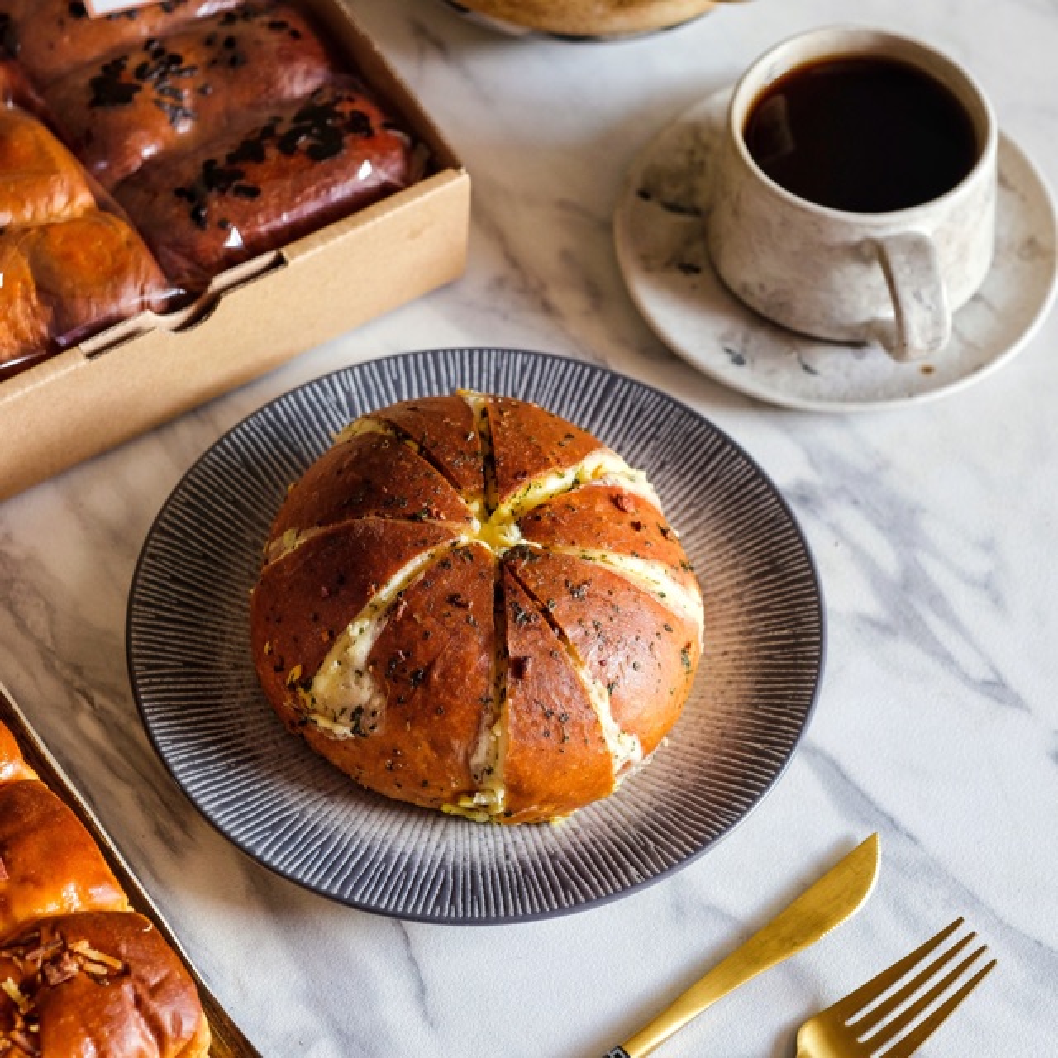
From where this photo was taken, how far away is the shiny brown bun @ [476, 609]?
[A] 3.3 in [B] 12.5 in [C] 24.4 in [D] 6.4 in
C
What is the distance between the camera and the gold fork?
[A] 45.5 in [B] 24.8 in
B
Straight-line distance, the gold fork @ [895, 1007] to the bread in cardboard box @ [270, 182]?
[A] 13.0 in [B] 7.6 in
A
